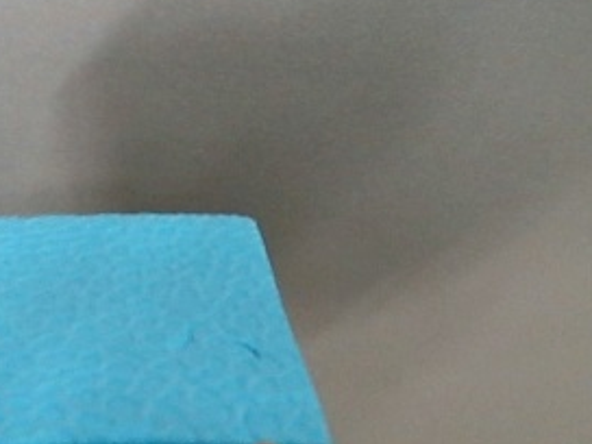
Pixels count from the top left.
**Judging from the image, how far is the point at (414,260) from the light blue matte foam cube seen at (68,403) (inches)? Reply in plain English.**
The straight-line distance between the point at (414,260) and the light blue matte foam cube seen at (68,403) is 4.5 in.

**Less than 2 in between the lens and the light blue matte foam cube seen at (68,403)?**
no

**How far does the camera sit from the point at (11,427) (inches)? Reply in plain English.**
By my estimate, the point at (11,427) is 3.6 in from the camera.

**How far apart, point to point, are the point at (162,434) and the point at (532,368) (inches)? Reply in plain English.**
Straight-line distance, the point at (162,434) to the point at (532,368): 5.6 in.

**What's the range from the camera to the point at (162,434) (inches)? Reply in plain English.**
The point at (162,434) lies at roughly 3.7 in from the camera.

